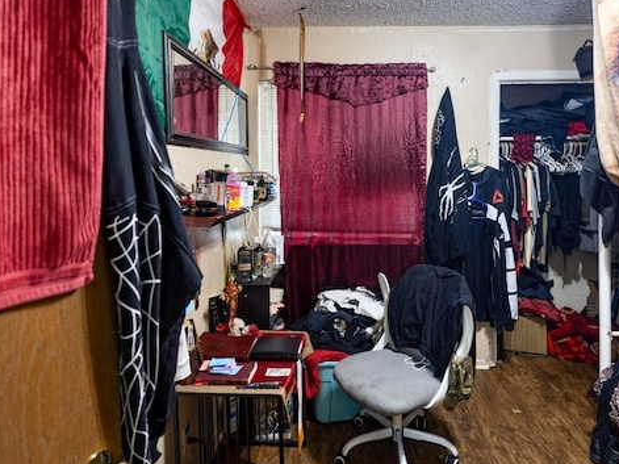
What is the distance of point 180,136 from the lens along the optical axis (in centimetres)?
208

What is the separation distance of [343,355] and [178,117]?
5.14 feet

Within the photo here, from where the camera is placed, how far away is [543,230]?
3.75 metres

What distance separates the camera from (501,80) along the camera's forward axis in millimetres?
3319

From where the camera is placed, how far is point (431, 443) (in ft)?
8.27

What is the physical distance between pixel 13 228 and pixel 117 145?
8.3 inches

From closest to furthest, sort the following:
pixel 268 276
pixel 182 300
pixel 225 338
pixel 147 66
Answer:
1. pixel 182 300
2. pixel 147 66
3. pixel 225 338
4. pixel 268 276

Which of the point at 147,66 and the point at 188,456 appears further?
the point at 188,456

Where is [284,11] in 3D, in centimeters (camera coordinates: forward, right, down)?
(305, -15, -138)

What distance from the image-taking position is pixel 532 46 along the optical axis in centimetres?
328

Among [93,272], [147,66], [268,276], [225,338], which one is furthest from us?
[268,276]

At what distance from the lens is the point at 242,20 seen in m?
3.14

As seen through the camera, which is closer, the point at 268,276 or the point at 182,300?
the point at 182,300

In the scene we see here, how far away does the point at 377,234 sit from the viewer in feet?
11.0

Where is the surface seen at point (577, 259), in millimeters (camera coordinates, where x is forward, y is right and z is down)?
(4151, 2387, 246)

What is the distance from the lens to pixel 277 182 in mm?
3395

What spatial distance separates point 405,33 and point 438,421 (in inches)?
99.7

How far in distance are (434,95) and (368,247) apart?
1165mm

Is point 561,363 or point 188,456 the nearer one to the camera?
point 188,456

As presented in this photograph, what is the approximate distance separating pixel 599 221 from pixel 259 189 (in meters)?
1.85

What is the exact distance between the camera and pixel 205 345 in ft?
7.13

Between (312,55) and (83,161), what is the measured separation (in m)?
2.93

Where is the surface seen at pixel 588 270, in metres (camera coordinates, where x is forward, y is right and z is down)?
(4.13, 2.47, 0.34)
